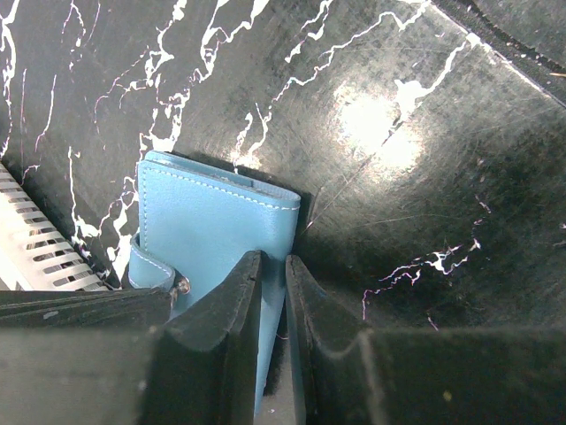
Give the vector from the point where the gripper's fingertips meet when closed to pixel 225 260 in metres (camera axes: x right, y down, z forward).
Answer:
(-0.020, 0.001, 0.007)

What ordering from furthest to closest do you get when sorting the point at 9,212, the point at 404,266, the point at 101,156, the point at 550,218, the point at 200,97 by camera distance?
the point at 9,212, the point at 101,156, the point at 200,97, the point at 404,266, the point at 550,218

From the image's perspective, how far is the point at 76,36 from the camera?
19.1cm

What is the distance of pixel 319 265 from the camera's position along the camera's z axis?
0.484 feet

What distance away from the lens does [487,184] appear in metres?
0.11

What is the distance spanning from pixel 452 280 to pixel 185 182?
0.345 ft

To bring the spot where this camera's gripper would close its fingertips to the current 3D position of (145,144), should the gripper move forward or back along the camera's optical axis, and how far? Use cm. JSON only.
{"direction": "forward", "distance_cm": 3.2}

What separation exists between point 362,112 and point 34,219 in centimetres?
20.8

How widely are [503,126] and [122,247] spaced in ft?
0.61

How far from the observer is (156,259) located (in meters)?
0.17

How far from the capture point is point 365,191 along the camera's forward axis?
13.2 cm

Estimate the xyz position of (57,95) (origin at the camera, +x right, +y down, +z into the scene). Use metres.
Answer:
(-0.124, -0.065, 0.208)

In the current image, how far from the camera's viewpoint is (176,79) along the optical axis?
0.538 feet

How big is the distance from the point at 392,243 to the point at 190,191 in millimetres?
81

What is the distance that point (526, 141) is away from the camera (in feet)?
0.35

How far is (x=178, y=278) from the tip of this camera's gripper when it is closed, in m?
0.05

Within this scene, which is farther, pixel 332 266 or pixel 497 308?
pixel 332 266

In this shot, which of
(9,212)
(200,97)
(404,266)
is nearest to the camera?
(404,266)

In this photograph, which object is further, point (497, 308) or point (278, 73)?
point (278, 73)

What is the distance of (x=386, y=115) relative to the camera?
124 millimetres

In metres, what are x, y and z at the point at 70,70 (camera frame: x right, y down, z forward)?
(-0.112, -0.075, 0.199)

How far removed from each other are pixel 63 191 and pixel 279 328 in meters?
0.16

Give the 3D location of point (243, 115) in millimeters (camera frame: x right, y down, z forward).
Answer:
(-15, -38, 151)

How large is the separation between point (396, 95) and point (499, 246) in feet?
0.18

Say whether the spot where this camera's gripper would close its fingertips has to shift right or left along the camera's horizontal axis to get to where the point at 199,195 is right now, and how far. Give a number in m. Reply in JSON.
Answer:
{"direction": "left", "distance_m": 0.029}

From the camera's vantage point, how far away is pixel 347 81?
128 mm

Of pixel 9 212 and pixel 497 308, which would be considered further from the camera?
pixel 9 212
